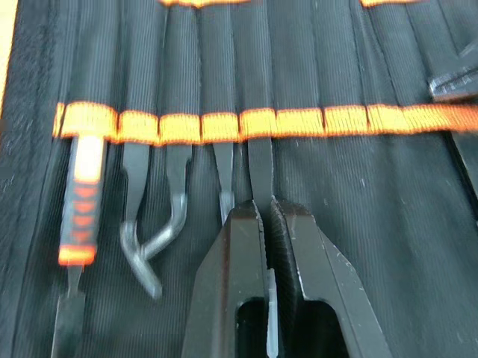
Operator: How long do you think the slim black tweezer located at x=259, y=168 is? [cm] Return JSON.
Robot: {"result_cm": 3}
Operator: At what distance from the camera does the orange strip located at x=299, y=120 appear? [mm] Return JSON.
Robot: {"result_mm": 108}
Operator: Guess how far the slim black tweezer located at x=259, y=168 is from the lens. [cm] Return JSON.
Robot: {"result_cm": 10}
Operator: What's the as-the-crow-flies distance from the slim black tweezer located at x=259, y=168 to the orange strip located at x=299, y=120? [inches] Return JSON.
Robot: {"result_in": 1}
